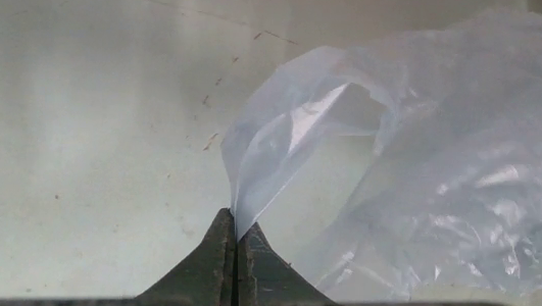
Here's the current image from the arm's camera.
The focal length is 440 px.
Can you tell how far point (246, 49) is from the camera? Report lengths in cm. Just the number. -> 22.4
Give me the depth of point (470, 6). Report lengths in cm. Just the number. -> 36.2
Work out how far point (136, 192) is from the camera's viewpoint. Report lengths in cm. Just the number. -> 18.8
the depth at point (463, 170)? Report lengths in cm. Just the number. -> 22.0
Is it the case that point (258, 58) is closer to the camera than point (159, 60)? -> No
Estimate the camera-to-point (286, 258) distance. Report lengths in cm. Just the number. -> 24.7
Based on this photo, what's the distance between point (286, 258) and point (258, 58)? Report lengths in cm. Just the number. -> 11.1
